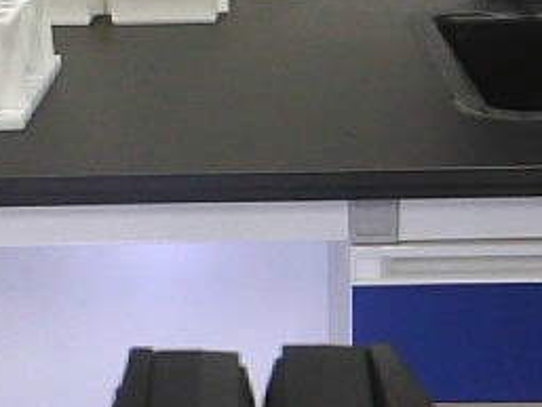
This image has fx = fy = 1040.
(1) what's the gap in depth from point <382, 146> to point <338, 62>
Solution: 25.5 cm
(2) what's the gap in depth from point <45, 127> to point <216, 20>
Solution: 39.2 cm
(3) Depth of point <349, 275> from the viewer?
Solution: 83.7 cm
